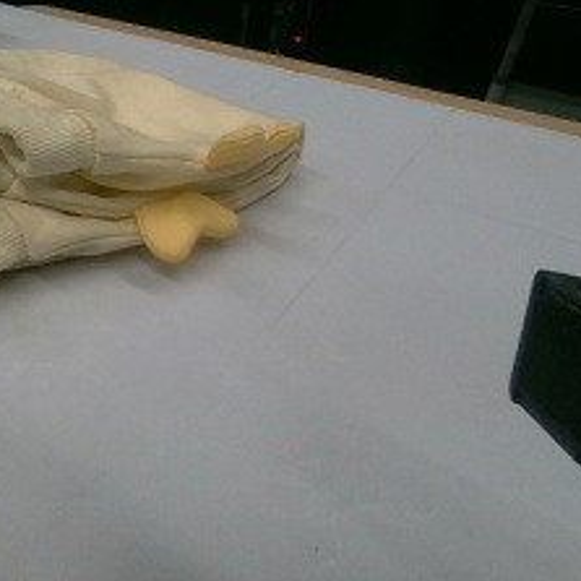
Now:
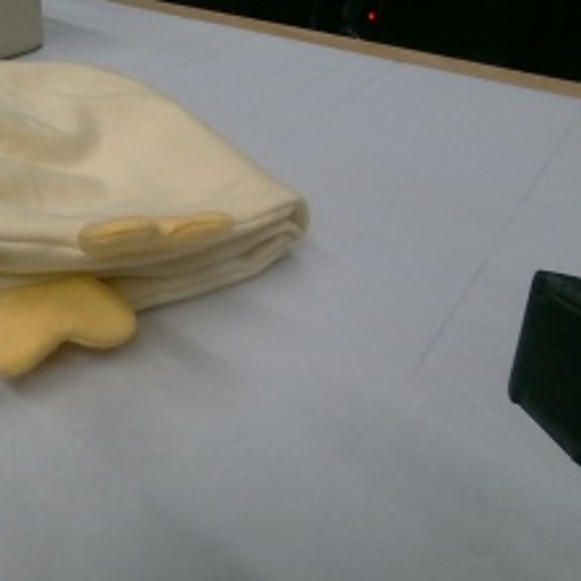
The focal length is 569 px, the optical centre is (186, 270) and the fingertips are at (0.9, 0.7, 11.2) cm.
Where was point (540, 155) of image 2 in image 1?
[409, 150]
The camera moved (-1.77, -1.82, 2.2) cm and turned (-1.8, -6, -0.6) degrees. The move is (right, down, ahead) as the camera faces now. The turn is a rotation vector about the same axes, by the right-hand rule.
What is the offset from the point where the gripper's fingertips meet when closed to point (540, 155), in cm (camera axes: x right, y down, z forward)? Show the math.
Match in image 1: (409, 150)
Lens distortion: small
With the camera's turn undone = (409, 150) rotated by (1.8, 6, 0.6) degrees = (484, 128)
Parallax in x = 484 - 540 = -56 px
Pixels from centre = 484 - 186 = 298 px
Depth = (focal length · move right - pixels from centre · move ahead) / parallax = (569 · (-1.77) - 298 · 2.2) / (-56) = (-1007.13 - 655.6) / (-56) = -1662.73 / (-56) = 29.7 cm
Right of the camera ≈ 18.6 cm
Down from the camera ≈ -6.1 cm
From the fingertips = (right, down, depth) - fingertips = (18.6, -6.1, 29.7) - (0.9, 0.7, 11.2) = (17.7, -6.8, 18.5) cm
Between the fingers? no
